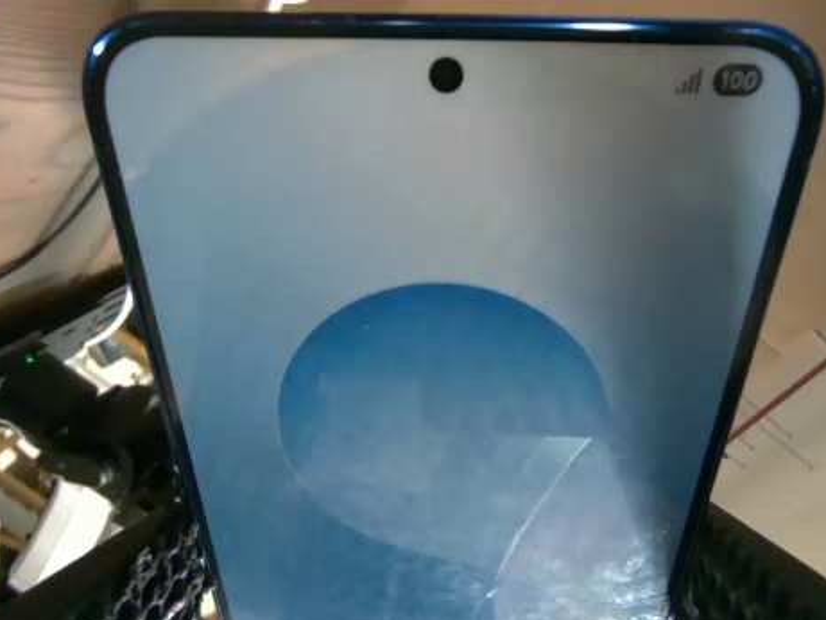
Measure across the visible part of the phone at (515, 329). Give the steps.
True size ≈ 7.8 cm
Opposite edges: (146, 329), (758, 329)
Size in pixels = 758 − 146 = 612 px
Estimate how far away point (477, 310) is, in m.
0.072
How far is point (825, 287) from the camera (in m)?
0.865
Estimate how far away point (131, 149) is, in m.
0.066
